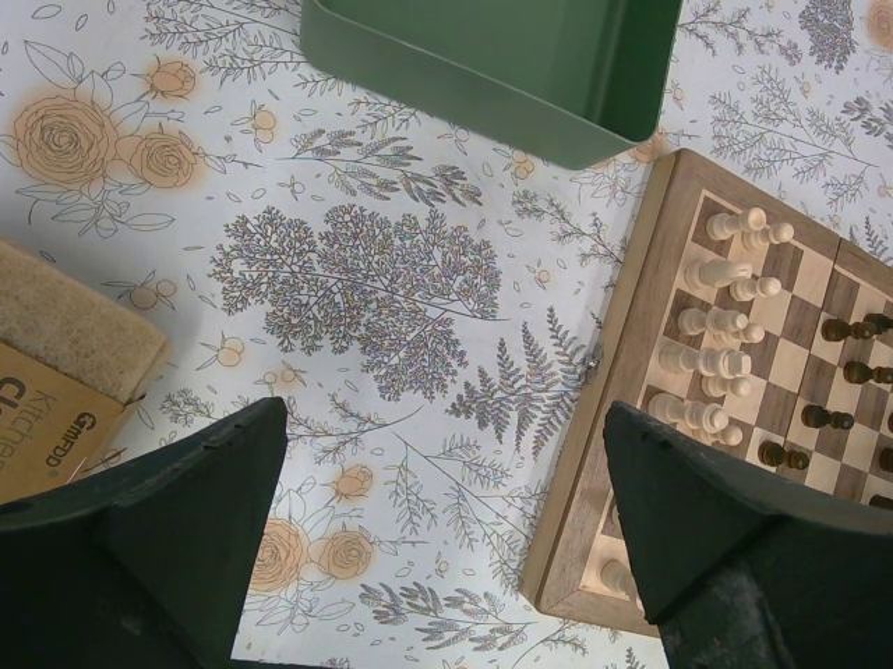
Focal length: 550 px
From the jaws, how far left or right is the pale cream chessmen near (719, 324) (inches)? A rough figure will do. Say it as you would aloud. six inches to the right
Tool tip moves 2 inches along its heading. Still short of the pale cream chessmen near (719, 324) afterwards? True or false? true
